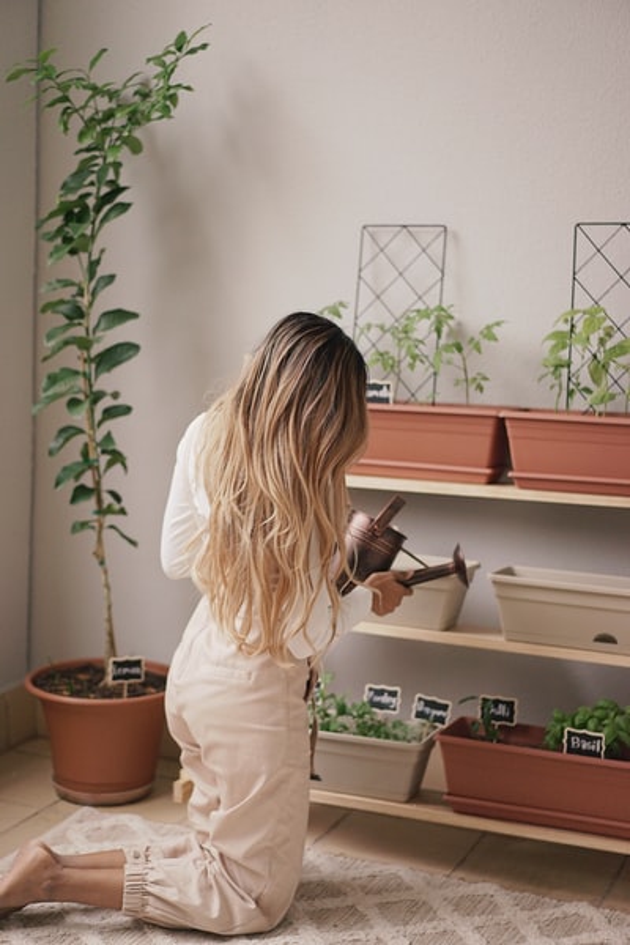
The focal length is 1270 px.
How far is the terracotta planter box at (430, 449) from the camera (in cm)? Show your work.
Edge pixels: (367, 437), (506, 448)
True span ≈ 32.9 cm
Span in the image = √((506 − 367)² + (448 − 437)²) = 139 px
Distance from the camera = focal length × true span / span in the image = 1270 × 32.9 / 139 = 300.6 cm
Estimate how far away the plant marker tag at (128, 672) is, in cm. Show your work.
Edge pixels: (107, 670), (145, 670)
True span ≈ 9.8 cm
Span in the image = 145 − 107 = 38 px
Distance from the camera = focal length × true span / span in the image = 1270 × 9.8 / 38 = 327.5 cm
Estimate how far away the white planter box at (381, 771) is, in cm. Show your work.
Edge pixels: (314, 765), (426, 768)
True span ≈ 26.7 cm
Span in the image = √((426 − 314)² + (768 − 765)²) = 112 px
Distance from the camera = focal length × true span / span in the image = 1270 × 26.7 / 112 = 302.8 cm
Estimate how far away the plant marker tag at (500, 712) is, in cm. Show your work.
Edge pixels: (478, 710), (516, 710)
True span ≈ 8.9 cm
Span in the image = 516 − 478 = 38 px
Distance from the camera = focal length × true span / span in the image = 1270 × 8.9 / 38 = 297.4 cm
